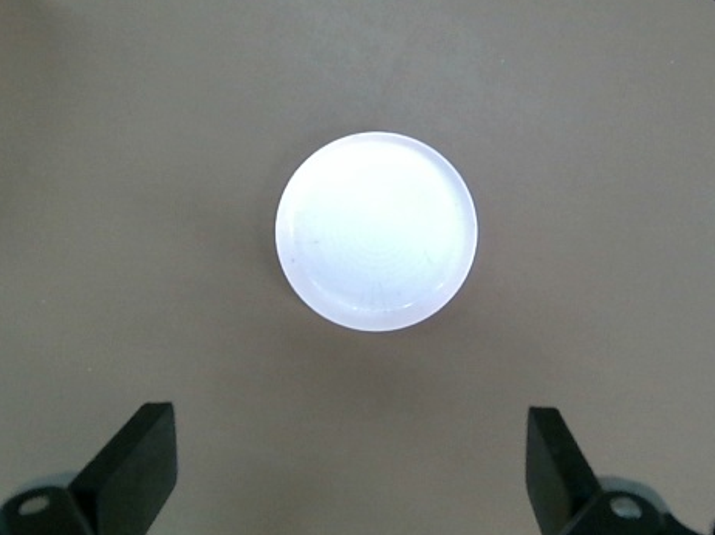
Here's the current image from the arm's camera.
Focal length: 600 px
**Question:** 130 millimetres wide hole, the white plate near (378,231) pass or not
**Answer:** no

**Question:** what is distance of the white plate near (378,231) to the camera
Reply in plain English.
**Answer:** Close to 565 millimetres.

